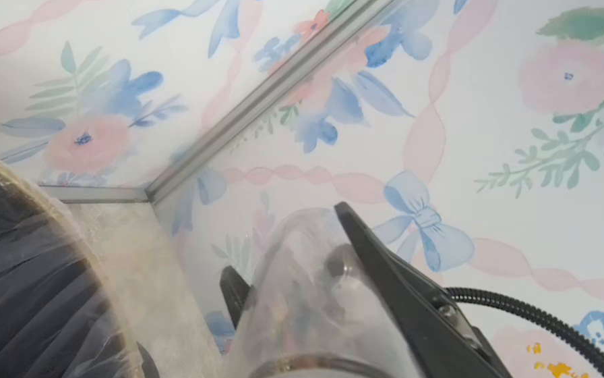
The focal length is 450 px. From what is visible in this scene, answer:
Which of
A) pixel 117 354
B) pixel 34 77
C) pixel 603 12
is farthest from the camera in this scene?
pixel 603 12

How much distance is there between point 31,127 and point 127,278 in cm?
24.7

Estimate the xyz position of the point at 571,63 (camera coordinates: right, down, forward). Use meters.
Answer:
(0.308, -0.138, 0.662)

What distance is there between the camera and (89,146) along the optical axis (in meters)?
0.59

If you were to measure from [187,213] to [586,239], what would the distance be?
57.1 cm

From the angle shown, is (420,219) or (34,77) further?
(420,219)

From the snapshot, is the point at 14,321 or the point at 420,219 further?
the point at 420,219

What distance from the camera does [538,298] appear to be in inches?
25.86

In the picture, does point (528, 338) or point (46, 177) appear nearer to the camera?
point (46, 177)

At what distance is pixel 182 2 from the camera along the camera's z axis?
19.22 inches

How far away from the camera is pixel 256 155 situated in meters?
0.79

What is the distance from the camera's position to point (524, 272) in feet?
2.18

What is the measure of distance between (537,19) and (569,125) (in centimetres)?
13.1

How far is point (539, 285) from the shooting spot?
25.92 inches

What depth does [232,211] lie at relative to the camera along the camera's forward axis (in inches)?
31.27

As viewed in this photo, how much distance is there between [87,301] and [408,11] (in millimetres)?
630

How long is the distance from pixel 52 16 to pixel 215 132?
0.41 metres

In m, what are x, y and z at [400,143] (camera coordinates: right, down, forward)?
(0.129, -0.058, 0.718)

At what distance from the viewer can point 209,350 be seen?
0.70m

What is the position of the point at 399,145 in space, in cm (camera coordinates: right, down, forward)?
(12.8, -5.6, 71.9)

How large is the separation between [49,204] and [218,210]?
58.7 cm

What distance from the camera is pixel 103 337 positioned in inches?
8.60

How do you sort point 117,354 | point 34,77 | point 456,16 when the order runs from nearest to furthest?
point 117,354 < point 34,77 < point 456,16
